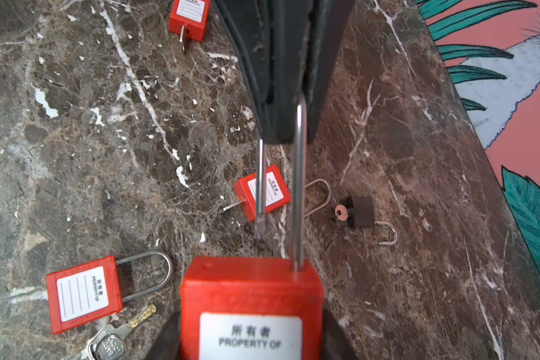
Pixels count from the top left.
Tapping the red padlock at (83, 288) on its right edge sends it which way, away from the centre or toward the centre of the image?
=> away from the centre
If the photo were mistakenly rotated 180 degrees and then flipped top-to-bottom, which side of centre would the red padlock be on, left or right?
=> right
